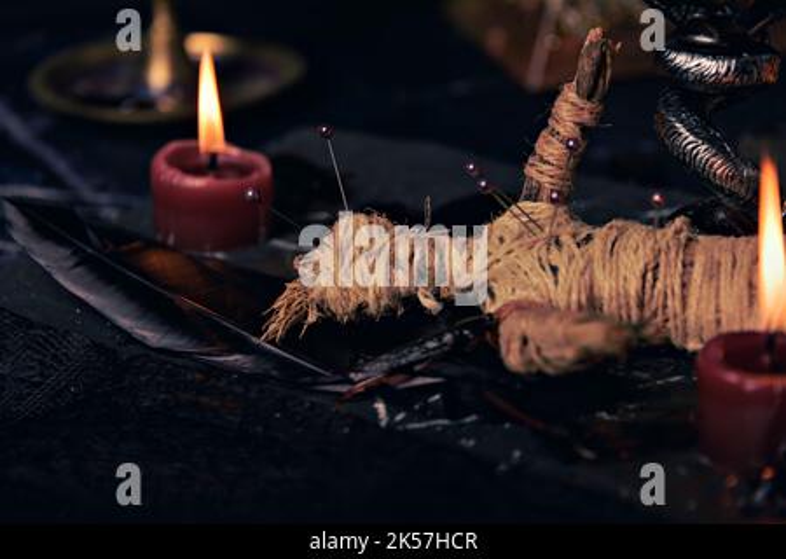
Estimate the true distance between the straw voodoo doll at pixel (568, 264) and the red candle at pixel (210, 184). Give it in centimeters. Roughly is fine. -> 13
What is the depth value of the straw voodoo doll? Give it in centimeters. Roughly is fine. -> 61
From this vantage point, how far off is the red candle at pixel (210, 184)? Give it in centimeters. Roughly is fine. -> 68
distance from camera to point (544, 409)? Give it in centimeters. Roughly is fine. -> 59
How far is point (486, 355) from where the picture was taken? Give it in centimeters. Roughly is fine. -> 62
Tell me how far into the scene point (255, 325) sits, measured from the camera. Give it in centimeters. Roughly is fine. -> 63
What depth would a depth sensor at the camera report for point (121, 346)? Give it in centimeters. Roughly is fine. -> 64
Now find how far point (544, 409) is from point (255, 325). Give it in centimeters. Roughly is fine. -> 9
